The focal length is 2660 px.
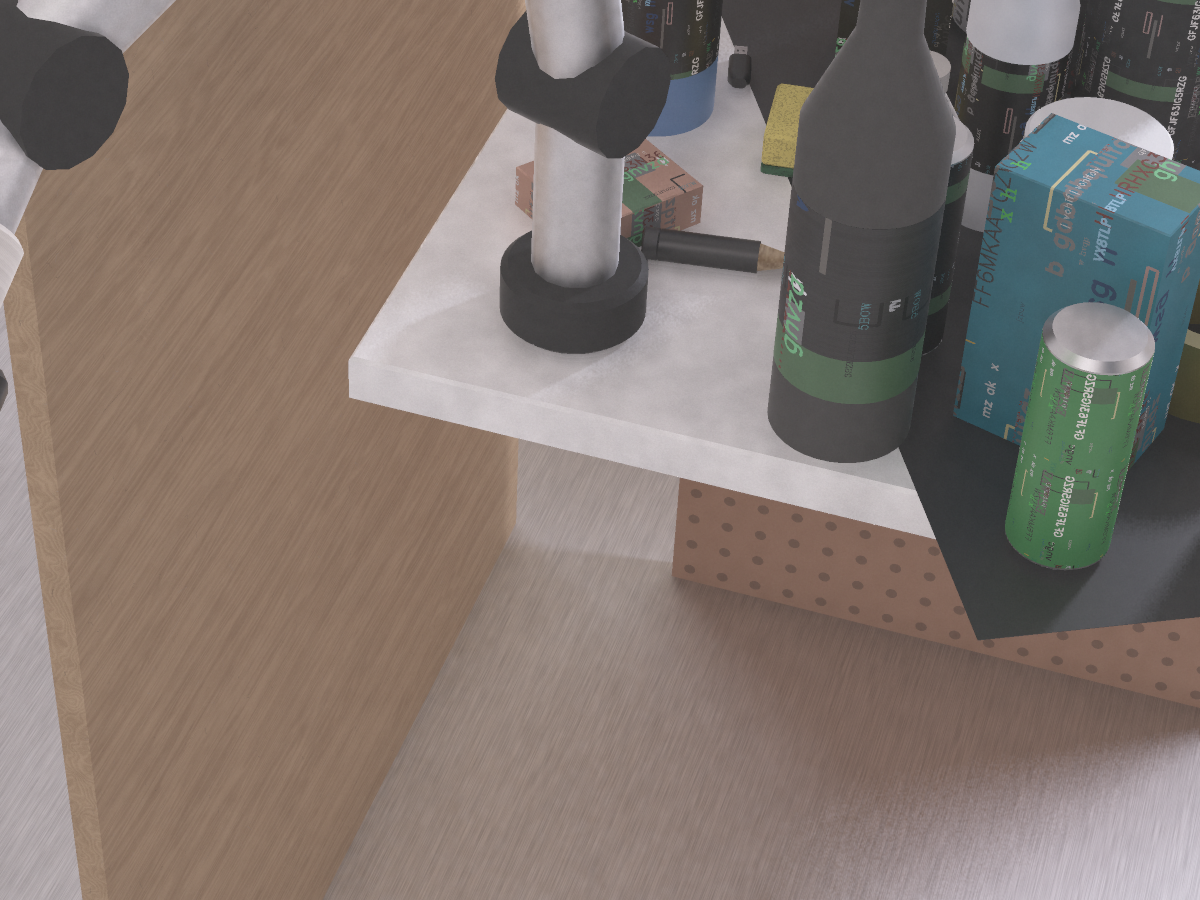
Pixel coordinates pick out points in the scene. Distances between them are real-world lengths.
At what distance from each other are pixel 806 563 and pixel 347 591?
0.575 metres

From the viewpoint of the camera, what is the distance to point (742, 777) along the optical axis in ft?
8.019

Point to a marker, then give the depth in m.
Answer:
(709, 250), 1.489 m

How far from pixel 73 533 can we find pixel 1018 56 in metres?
0.619

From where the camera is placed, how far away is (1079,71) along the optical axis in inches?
59.99

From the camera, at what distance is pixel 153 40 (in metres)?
1.532

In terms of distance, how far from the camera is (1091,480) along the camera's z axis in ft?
4.199

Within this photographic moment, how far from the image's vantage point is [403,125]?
6.644 feet

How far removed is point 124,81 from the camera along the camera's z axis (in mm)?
1140

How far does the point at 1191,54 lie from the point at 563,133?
36.8 cm

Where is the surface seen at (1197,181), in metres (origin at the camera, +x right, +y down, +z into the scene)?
(0.293, -0.132, 1.301)

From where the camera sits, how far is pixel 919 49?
1.246 m

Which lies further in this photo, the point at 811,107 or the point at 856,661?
the point at 856,661

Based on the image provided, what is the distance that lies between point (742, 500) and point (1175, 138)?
108.4 cm

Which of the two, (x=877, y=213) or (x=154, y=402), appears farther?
(x=154, y=402)

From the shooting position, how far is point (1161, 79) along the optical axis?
1.481m

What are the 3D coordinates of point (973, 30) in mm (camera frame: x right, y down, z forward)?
(207, -232, 1471)

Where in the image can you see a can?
(1078, 434)

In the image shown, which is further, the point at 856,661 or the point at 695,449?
the point at 856,661
